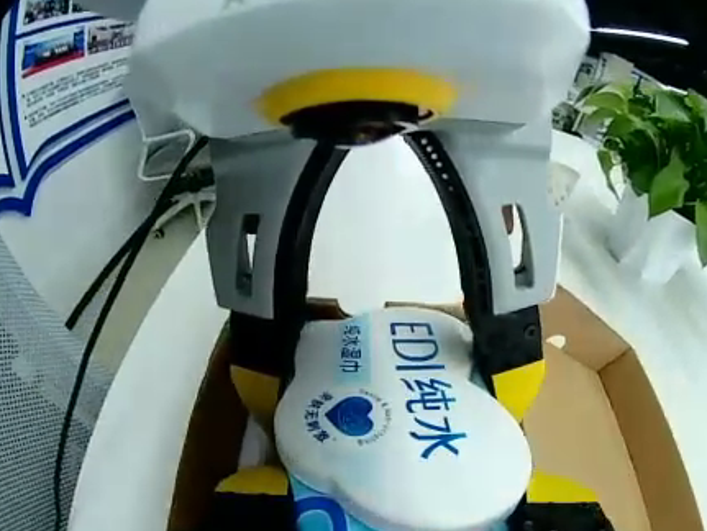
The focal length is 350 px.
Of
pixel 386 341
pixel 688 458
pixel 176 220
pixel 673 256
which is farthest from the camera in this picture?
pixel 176 220

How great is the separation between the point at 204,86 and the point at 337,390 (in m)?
0.091

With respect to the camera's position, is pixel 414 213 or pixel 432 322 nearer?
pixel 432 322

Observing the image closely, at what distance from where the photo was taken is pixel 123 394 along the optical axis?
0.755 feet

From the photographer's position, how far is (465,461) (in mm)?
75

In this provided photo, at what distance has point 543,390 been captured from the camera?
0.165m

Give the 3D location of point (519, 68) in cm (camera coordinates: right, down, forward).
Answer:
(2.1, -2.8, 3.8)

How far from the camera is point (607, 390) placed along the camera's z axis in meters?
0.220

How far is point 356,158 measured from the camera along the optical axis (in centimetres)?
66.3

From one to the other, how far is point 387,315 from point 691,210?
17.75 inches

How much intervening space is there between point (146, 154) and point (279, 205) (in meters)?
1.921

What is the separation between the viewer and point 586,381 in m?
0.211

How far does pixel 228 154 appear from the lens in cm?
9.9

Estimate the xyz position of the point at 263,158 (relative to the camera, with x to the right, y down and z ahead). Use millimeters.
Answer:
(-27, -32, 98)

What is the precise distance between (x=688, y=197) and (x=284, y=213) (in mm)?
452

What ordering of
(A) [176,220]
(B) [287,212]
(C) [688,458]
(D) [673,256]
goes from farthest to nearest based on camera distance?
(A) [176,220] > (D) [673,256] > (C) [688,458] > (B) [287,212]

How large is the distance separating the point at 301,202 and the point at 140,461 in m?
0.225

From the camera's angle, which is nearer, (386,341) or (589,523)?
(589,523)

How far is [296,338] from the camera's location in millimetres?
121

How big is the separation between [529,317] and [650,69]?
702.8 centimetres

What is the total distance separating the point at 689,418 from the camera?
0.659 feet

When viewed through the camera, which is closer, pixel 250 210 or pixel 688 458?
pixel 250 210

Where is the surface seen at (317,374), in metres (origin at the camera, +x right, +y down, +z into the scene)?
(-0.013, 0.037, 0.113)
